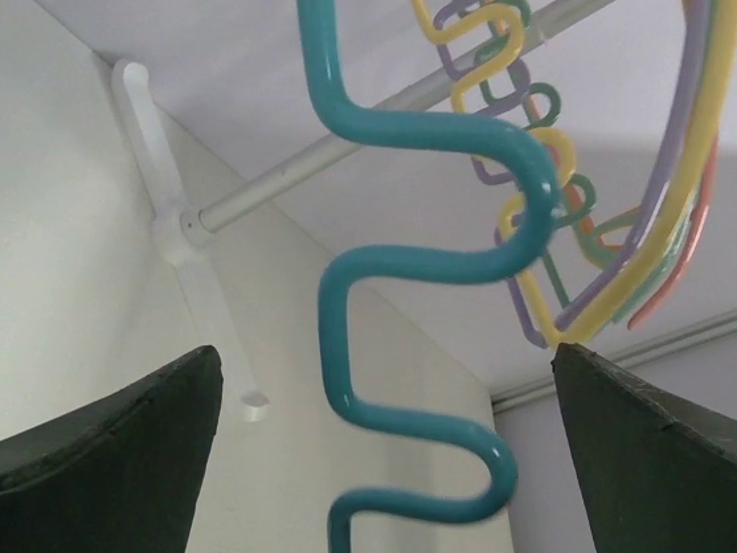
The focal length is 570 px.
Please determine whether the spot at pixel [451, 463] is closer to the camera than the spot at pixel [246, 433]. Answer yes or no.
no
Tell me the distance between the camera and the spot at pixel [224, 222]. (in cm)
53 cm
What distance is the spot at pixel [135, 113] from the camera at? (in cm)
56 cm
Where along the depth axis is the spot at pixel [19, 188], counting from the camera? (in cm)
44 cm
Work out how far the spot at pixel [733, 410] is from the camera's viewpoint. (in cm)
83 cm
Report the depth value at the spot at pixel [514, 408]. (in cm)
105 cm
